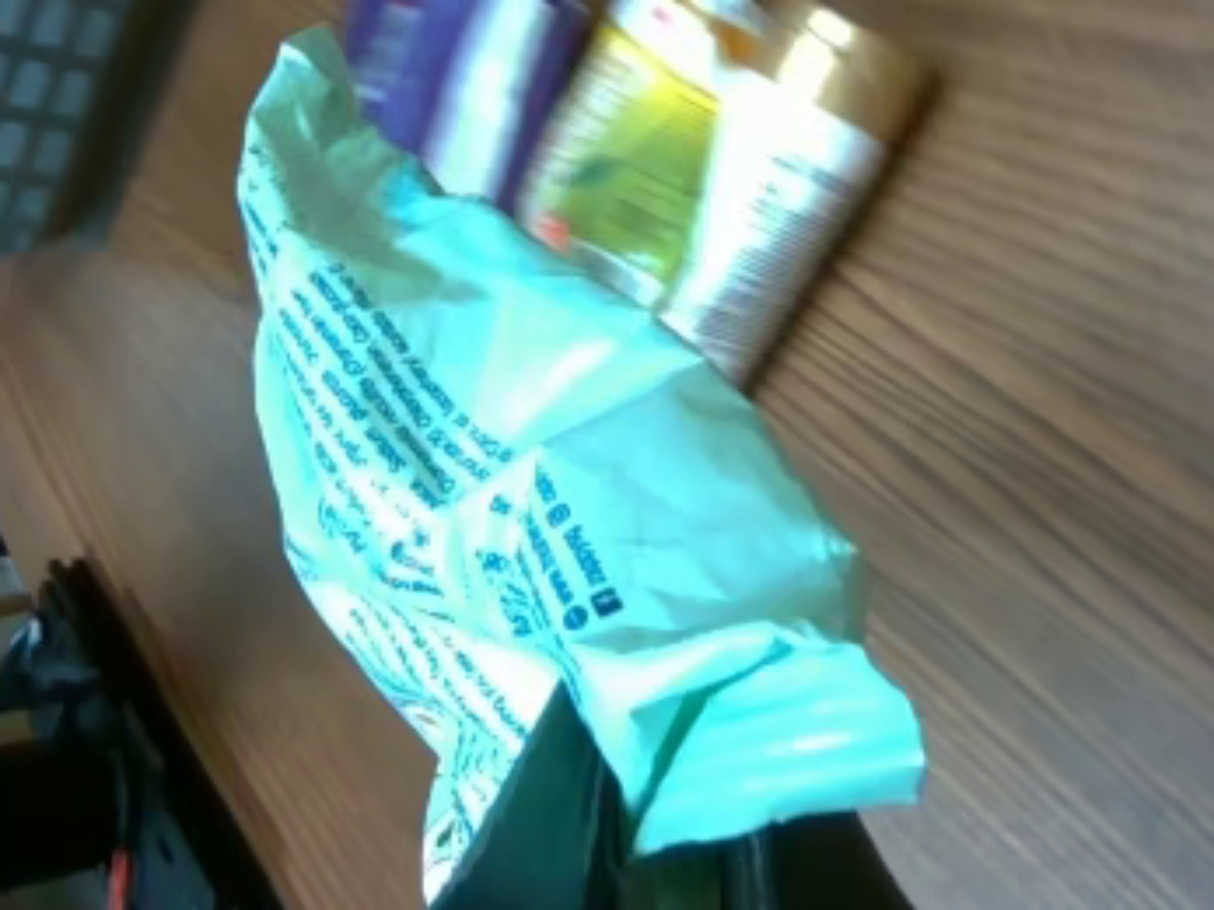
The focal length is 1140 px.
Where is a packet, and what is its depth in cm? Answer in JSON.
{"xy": [561, 533], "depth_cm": 9.5}
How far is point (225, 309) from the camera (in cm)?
58.7
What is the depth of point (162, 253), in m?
0.636
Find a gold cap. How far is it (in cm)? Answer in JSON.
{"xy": [841, 71], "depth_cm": 31.5}
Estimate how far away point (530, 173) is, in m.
0.381
